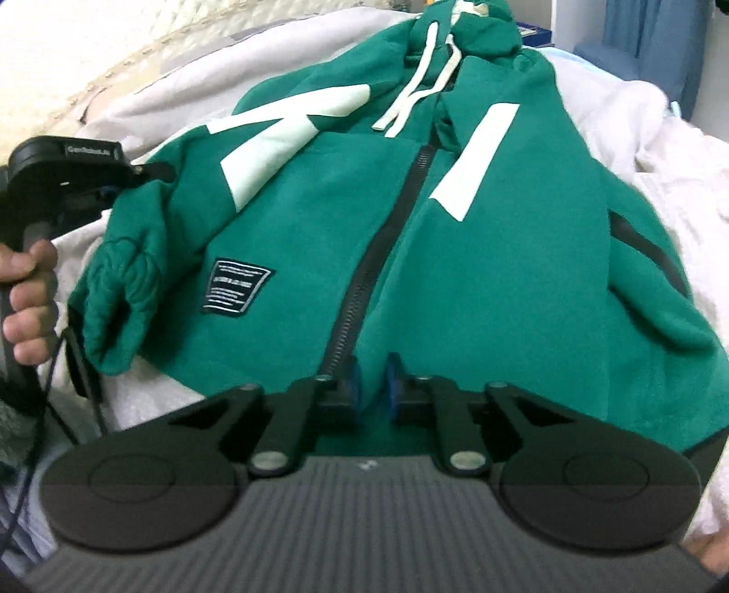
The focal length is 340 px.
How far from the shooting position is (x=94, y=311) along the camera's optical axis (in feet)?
0.457

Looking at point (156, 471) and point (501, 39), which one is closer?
point (156, 471)

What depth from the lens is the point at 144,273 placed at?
0.150m

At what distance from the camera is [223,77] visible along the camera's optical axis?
43.8 cm

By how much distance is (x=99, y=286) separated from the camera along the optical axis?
140mm

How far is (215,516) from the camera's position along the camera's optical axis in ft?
0.130

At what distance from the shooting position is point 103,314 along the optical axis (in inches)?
5.57

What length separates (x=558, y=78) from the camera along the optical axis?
0.391m

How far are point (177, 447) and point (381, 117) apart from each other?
1.173 ft

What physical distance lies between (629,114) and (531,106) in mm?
171

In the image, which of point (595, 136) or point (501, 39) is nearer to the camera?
point (595, 136)

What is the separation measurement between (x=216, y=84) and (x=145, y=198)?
15.89 inches

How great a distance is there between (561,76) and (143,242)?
0.582 metres

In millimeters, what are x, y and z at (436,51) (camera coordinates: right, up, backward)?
(99, 337, -395)

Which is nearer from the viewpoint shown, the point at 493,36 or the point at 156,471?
the point at 156,471

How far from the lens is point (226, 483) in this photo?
0.152 ft

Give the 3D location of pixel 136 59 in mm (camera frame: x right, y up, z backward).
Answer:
(-572, 556, -539)

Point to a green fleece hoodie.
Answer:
[456, 219]
